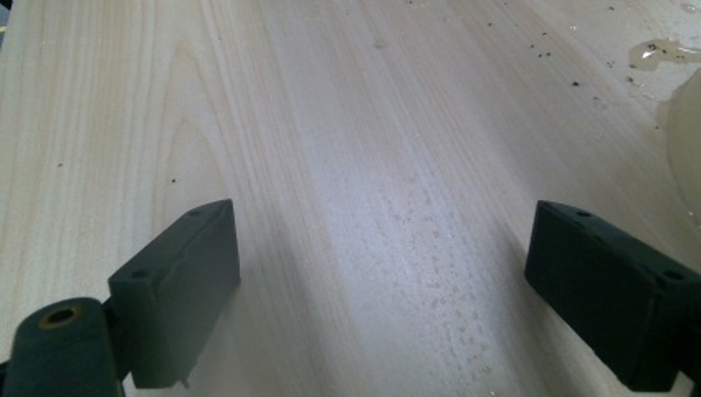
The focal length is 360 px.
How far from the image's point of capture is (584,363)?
0.295 feet

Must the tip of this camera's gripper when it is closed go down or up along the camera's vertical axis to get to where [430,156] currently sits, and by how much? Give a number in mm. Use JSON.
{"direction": "up", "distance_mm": 21}

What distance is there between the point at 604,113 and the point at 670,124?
0.073 ft

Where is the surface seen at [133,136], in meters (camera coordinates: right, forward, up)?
(-0.077, 0.126, 0.022)

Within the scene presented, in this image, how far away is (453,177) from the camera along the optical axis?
117mm

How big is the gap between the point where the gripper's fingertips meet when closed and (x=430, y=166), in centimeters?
2.6

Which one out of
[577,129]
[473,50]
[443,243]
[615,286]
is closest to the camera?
[615,286]

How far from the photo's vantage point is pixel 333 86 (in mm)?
137

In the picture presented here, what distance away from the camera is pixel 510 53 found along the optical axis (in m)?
0.145

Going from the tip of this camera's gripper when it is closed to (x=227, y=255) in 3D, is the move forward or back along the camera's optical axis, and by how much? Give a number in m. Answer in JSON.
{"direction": "back", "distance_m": 0.027}

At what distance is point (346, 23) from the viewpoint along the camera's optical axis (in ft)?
0.508

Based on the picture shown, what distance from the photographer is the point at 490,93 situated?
0.441 feet

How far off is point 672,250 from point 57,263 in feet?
0.587

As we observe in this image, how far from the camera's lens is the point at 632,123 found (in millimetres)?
127

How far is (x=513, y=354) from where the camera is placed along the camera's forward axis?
9.1cm

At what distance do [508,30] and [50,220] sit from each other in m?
0.183

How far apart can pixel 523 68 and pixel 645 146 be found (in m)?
0.050

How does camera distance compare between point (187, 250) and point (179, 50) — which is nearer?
point (187, 250)

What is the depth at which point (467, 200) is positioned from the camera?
0.113 m

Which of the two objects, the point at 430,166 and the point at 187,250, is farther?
the point at 430,166

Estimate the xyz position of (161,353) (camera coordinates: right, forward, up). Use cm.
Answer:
(-3.3, 6.2, -2.7)

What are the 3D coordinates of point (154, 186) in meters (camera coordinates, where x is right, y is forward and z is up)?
(-0.063, 0.116, 0.004)

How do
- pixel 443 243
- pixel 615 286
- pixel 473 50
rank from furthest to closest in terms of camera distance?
pixel 473 50, pixel 443 243, pixel 615 286

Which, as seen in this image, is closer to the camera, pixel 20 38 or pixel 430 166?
pixel 430 166

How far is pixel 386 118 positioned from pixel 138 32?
0.116 m

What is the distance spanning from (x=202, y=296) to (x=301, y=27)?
0.124 m

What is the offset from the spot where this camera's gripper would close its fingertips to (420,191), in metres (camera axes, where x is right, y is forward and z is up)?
(0.014, 0.002, 0.009)
